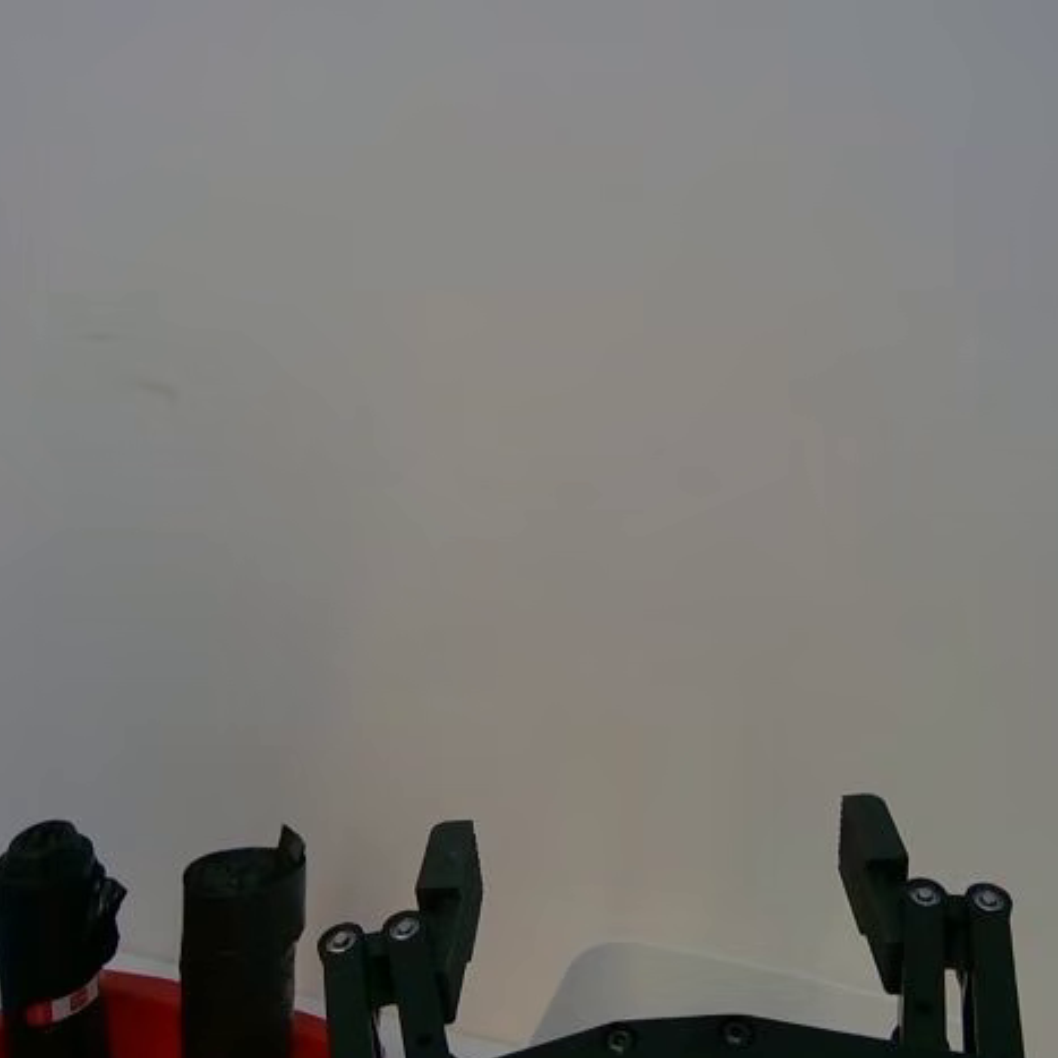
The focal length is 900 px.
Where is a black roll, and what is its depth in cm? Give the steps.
Location: (243, 893)
Edges: (181, 955), (292, 959)
Span in the image = √((292 - 181)² + (959 - 955)²) = 111 px
Physical span ≈ 4.4 cm
Distance from the camera = focal length × physical span / span in the image = 900 × 4.4 / 111 = 35.7 cm
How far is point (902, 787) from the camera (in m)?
0.43
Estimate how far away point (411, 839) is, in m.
0.50
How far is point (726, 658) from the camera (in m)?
0.44
